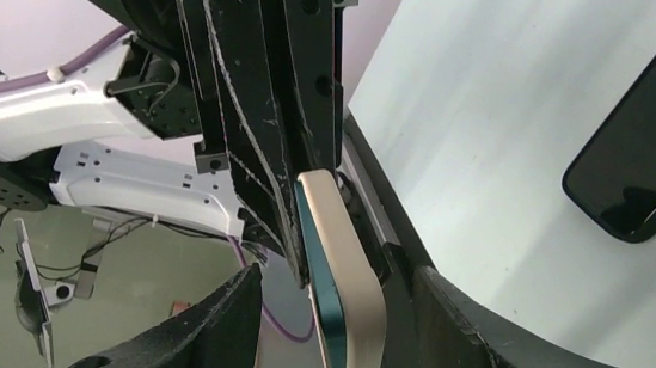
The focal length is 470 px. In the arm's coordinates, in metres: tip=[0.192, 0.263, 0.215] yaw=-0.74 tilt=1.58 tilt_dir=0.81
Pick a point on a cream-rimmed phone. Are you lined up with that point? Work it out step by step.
Cream-rimmed phone: at (344, 287)
Going straight down, the gripper lands at: (337, 272)
Offset right in the image ≈ 0.010 m
Offset up in the image ≈ -0.012 m
Image right, in the arm's axes = (cos(yaw), sin(yaw)) = (cos(-0.74), sin(-0.74)) = (0.738, -0.674)
Image up, in the arm's axes = (-sin(yaw), cos(yaw)) = (0.674, 0.738)
Move = offset right · image right + offset up · image up = 0.010 · (0.738, -0.674) + (-0.012) · (0.674, 0.738) = (-0.001, -0.016) m
Target = tip + move = (0.192, 0.263) + (-0.001, -0.016) = (0.191, 0.247) m
Distance to move = √((-0.001)² + (-0.016)²) = 0.016 m
Lined up (within 0.02 m)? 0.016 < 0.02, so yes
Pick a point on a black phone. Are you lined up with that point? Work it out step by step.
Black phone: at (653, 153)
Going straight down, the gripper lands at: (337, 272)
Offset right in the image ≈ 0.044 m
Offset up in the image ≈ 0.116 m
Image right, in the arm's axes = (cos(yaw), sin(yaw)) = (cos(-0.74), sin(-0.74)) = (0.738, -0.674)
Image up, in the arm's axes = (-sin(yaw), cos(yaw)) = (0.674, 0.738)
Move = offset right · image right + offset up · image up = 0.044 · (0.738, -0.674) + 0.116 · (0.674, 0.738) = (0.111, 0.056) m
Target = tip + move = (0.192, 0.263) + (0.111, 0.056) = (0.303, 0.319) m
Distance to move = √(0.111² + 0.056²) = 0.124 m
Lined up (within 0.02 m)? 0.124 ≥ 0.02, so no
